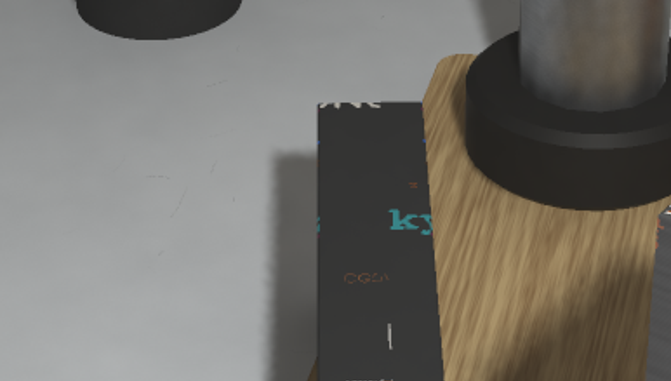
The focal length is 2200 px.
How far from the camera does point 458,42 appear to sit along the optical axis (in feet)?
3.196

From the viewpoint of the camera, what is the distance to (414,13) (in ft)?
3.275

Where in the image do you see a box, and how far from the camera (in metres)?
[379,369], 0.635 metres

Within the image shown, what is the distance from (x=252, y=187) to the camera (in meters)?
0.877

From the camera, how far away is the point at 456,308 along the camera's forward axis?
80.4 centimetres

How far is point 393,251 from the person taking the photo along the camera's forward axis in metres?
0.686

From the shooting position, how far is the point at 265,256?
835mm

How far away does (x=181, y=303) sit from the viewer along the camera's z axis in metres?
0.811
